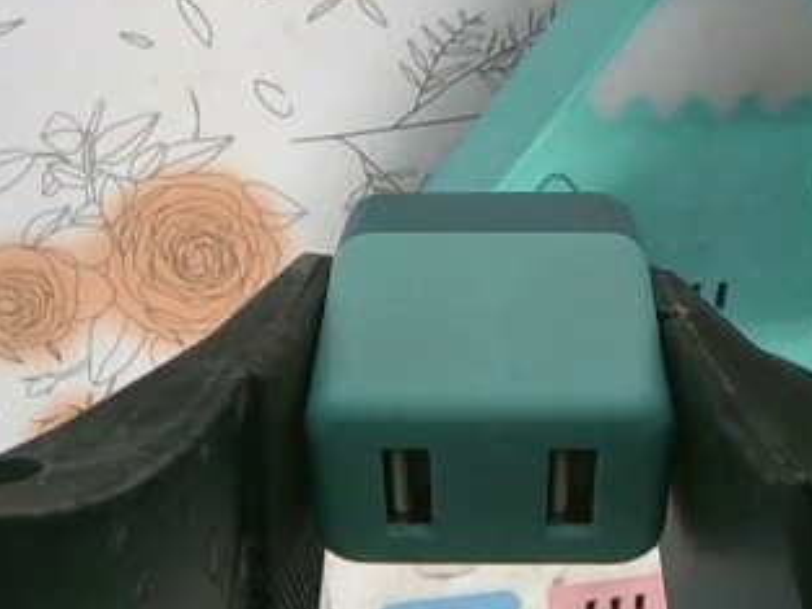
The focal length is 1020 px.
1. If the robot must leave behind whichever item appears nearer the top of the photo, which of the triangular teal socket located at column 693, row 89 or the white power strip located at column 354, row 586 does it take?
the white power strip
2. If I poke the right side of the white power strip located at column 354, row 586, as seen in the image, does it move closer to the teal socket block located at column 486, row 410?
no
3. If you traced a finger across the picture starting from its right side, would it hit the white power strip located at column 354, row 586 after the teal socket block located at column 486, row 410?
yes
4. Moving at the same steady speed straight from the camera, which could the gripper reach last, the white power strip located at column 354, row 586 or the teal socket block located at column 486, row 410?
the white power strip
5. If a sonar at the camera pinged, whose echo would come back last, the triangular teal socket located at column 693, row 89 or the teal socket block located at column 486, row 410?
the triangular teal socket
